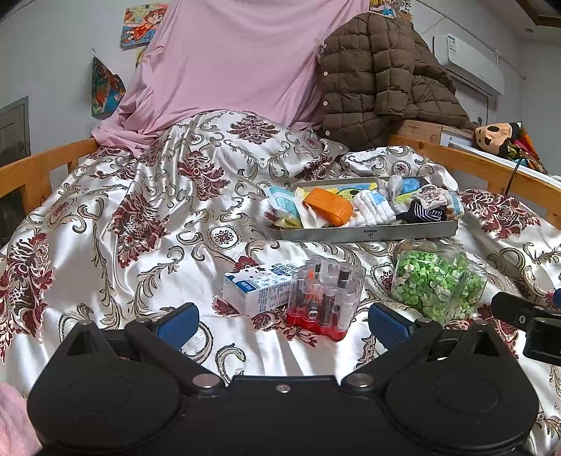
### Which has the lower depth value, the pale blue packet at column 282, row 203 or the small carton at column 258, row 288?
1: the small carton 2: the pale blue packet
1

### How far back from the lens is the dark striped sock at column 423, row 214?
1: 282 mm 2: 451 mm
2

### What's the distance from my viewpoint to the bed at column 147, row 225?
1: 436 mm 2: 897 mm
1

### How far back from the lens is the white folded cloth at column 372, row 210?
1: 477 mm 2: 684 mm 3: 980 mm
1

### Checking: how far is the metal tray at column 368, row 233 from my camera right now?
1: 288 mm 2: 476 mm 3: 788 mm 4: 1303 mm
2

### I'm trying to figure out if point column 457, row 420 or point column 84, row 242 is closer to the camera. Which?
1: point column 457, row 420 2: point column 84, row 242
1

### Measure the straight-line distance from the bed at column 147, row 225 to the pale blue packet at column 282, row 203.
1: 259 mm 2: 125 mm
1

